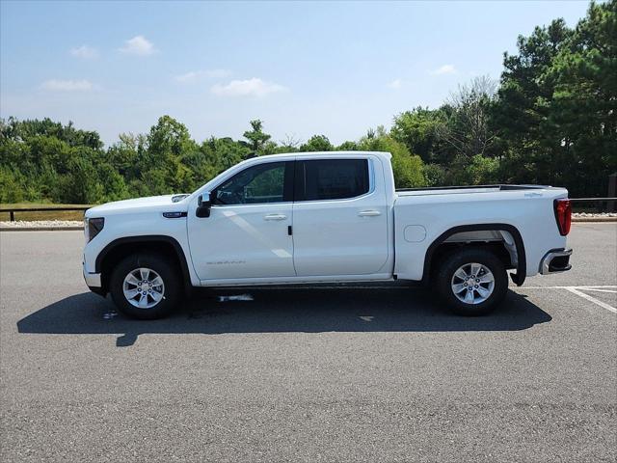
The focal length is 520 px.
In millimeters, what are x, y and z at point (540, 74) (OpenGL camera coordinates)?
(13557, 9160, -30312)

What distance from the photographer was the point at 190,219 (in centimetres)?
603

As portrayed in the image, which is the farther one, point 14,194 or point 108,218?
point 14,194

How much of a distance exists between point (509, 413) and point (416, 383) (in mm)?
766

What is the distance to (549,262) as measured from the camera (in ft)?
19.5

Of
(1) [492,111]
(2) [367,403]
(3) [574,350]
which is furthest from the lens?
(1) [492,111]

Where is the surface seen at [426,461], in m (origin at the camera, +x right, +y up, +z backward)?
(0.71, -1.38, -3.12)

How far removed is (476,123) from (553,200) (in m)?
44.9

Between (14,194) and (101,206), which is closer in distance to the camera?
(101,206)

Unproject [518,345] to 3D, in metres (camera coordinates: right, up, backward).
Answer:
(2.06, -1.12, -5.09)

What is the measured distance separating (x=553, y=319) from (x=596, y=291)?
5.96 ft

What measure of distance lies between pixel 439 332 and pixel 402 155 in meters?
44.7

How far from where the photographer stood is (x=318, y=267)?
6.08 meters

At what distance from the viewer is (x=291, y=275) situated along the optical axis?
20.1ft

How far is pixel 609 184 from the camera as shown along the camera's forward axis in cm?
2202

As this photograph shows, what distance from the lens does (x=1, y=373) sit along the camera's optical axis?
459cm

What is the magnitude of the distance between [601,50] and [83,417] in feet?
93.5

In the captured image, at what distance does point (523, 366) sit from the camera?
455 cm

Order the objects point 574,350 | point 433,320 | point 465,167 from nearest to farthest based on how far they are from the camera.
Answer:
point 574,350 → point 433,320 → point 465,167

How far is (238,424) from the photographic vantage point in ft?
11.7

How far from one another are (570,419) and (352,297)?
3.81 meters

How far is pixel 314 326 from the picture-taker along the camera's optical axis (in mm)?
5871

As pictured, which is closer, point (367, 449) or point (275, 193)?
point (367, 449)
